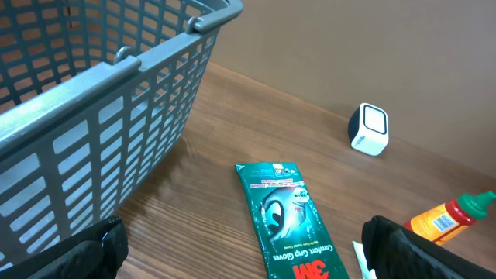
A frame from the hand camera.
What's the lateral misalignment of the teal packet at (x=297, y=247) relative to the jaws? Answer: Right 77 mm
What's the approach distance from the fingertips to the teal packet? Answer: 215 mm
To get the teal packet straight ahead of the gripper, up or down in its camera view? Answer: Down
